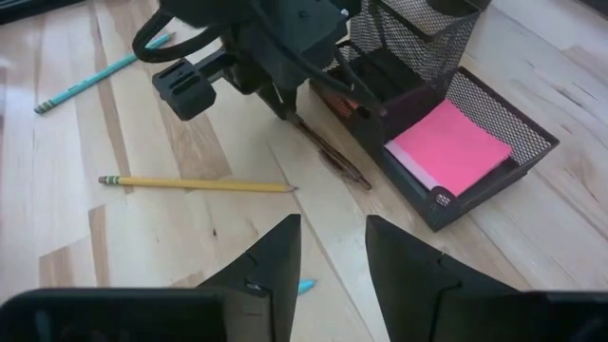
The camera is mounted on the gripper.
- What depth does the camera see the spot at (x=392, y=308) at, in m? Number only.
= 0.082
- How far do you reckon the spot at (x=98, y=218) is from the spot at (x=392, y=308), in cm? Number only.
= 28.8
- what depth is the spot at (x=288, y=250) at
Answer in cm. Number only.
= 7.7
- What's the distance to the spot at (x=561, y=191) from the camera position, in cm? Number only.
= 26.6
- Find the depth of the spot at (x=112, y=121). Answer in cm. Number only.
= 33.8
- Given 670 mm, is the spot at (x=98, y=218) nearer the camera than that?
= Yes
